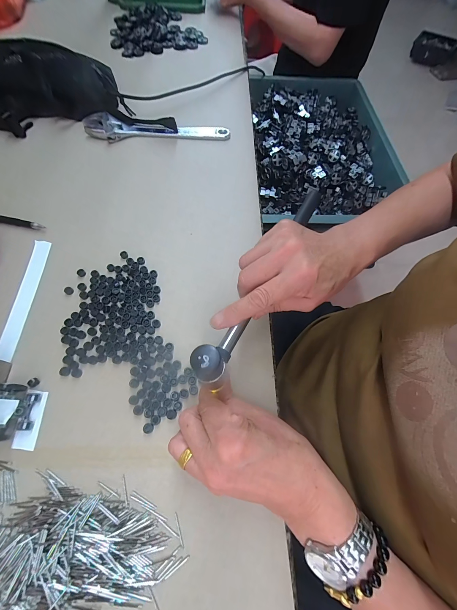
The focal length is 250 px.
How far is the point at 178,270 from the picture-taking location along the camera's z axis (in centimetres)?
31.7

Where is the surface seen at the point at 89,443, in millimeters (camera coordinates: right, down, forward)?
(-129, 129, 232)

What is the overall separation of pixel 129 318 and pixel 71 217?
0.621ft

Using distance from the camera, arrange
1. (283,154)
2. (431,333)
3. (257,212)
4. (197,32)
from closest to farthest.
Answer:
(431,333)
(257,212)
(283,154)
(197,32)

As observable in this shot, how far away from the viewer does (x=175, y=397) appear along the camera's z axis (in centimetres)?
25.0

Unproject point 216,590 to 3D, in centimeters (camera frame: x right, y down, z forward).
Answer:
(-0.9, 22.1, 19.4)

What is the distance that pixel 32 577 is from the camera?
18.8 cm

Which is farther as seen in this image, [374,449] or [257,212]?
[257,212]

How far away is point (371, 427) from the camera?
20.9 centimetres

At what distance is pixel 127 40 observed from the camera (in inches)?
21.80

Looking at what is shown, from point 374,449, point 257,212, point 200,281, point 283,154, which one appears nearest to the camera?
point 374,449

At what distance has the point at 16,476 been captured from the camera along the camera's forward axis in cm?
22.1

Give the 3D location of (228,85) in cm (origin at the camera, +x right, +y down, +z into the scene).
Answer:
(0.0, -42.0, 48.0)

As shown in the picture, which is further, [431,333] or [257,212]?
[257,212]

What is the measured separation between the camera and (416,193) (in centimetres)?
28.2

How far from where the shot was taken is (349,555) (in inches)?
6.76

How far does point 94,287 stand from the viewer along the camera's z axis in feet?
0.98

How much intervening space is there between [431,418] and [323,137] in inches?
23.39

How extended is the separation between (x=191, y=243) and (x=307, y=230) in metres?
0.16

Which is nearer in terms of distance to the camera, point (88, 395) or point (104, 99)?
point (88, 395)

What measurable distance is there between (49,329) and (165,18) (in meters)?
0.80

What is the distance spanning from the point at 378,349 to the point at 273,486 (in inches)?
5.61

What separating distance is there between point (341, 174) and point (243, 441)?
22.62 inches
